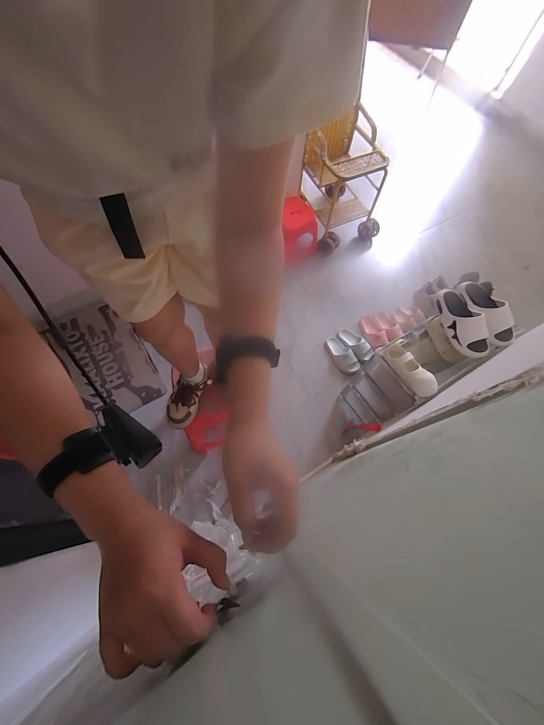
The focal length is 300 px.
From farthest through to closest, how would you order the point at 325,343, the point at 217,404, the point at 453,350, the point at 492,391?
1. the point at 325,343
2. the point at 217,404
3. the point at 453,350
4. the point at 492,391

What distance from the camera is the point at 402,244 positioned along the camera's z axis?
2.25 m

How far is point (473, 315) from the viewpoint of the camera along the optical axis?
1.20 m

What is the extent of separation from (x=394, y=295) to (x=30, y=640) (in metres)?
2.21

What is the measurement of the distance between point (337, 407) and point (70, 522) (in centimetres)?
127.4

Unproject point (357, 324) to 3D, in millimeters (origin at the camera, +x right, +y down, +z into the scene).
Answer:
(526, -233, 1861)

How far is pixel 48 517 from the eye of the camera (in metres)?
1.03

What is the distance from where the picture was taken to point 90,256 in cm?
49.0

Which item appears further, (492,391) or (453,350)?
(453,350)

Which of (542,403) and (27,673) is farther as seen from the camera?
(27,673)

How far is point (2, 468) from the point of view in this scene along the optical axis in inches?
38.26

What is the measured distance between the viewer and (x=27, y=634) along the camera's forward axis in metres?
0.74

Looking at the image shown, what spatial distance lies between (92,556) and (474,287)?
5.998 ft

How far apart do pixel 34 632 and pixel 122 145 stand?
1132mm

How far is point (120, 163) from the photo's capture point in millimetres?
244

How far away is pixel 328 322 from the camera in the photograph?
1845 millimetres

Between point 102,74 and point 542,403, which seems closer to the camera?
point 102,74

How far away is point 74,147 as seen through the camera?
0.729 feet

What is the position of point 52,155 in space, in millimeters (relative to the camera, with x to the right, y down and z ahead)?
(-163, -154, 226)

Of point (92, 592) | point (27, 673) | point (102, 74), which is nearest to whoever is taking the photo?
point (102, 74)

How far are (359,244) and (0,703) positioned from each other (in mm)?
2512

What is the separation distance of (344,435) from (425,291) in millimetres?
1066

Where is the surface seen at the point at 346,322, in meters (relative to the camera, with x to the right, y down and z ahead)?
(0.457, -0.245, 1.858)
